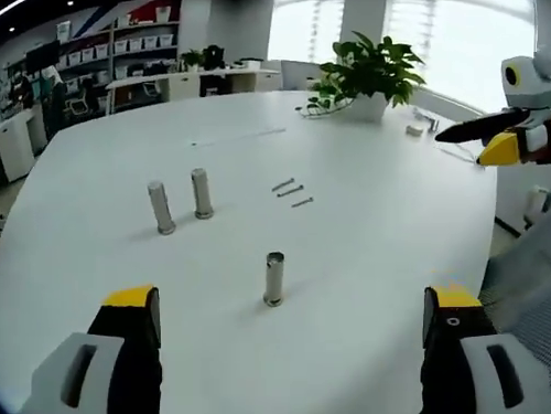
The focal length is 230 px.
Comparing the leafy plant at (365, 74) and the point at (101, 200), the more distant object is the leafy plant at (365, 74).
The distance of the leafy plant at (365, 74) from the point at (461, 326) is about 0.852 m.
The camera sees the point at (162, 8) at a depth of 3.181 m.
